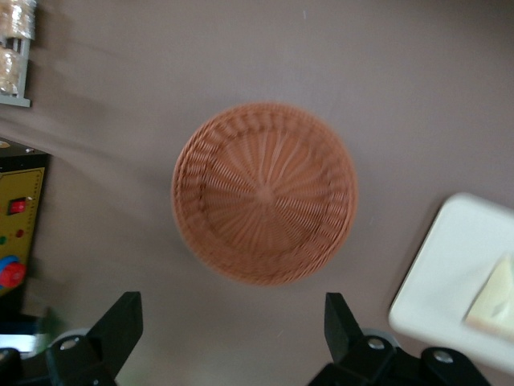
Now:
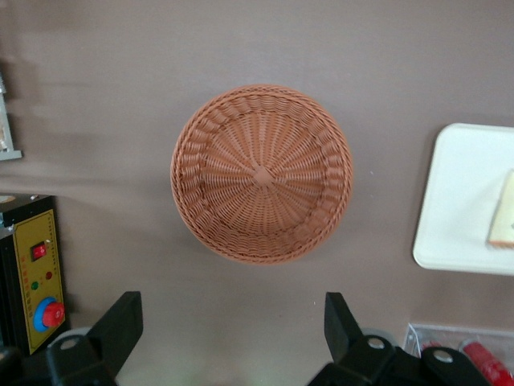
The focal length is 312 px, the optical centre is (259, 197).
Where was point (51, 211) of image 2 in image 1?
[43, 169]
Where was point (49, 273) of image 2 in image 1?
[20, 231]
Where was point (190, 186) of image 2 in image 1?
[191, 184]
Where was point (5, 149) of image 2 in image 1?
[15, 94]
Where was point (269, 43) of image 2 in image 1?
[308, 68]
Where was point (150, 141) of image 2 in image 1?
[164, 128]
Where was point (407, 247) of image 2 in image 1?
[386, 303]
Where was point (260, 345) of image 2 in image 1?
[214, 361]
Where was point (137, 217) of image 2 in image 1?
[128, 199]
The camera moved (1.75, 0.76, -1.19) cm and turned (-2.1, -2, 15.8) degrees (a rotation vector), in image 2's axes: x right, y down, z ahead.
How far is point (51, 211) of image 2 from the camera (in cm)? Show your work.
Match in image 1: (43, 169)
Lens distortion: small
With the camera's turn undone = (43, 169) rotated by (2.1, 2, -15.8) degrees = (58, 216)
Disparity in x = 58 - 51 = 7 px, too small to triangulate
Depth ≈ 55.8 cm
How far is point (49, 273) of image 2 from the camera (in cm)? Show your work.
Match in image 1: (20, 231)
Lens distortion: small
With the camera's turn undone = (20, 231) rotated by (2.1, 2, -15.8) degrees = (54, 279)
Disparity in y = 279 - 273 = 6 px, too small to triangulate
Depth ≈ 55.4 cm
